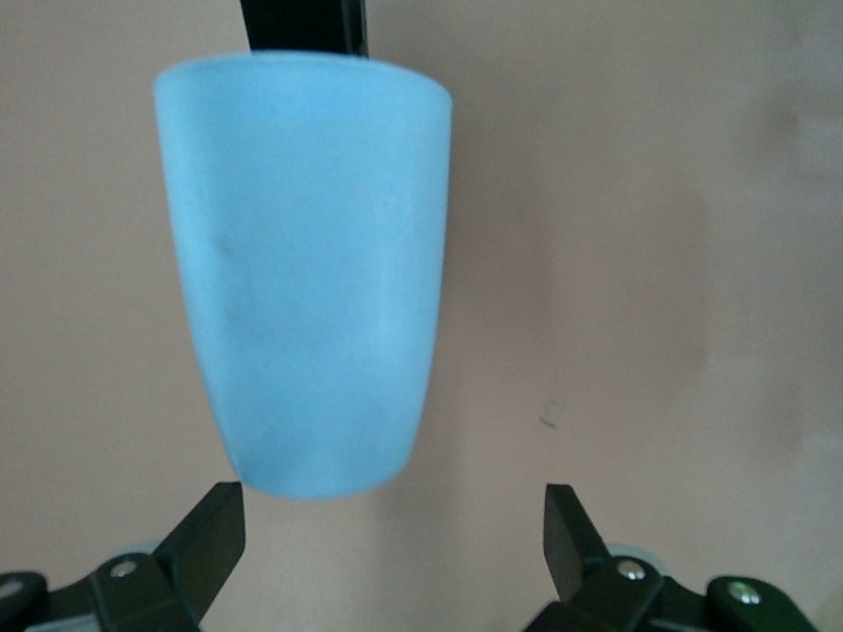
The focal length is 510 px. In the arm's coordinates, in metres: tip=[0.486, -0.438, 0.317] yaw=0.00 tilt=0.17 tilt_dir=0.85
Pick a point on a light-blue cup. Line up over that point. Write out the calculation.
Light-blue cup: pixel (306, 158)
Where the gripper would land: (388, 482)
Error right in the picture ≈ -0.027 m
Error up in the picture ≈ 0.112 m
Picture right, in the arm's axes = (cos(yaw), sin(yaw)) = (cos(0.00), sin(0.00)) = (1.000, 0.000)
Picture up, in the arm's axes = (-sin(yaw), cos(yaw)) = (0.000, 1.000)
Move = error right × picture right + error up × picture up = -0.027 × (1.000, 0.000) + 0.112 × (0.000, 1.000) = (-0.027, 0.112) m
Goal = tip + move = (0.486, -0.438) + (-0.027, 0.112) = (0.459, -0.326) m
Distance to move = √((-0.027)² + 0.112²) = 0.115 m
Lined up before the move (within 0.02 m)? 0.115 ≥ 0.02, so no
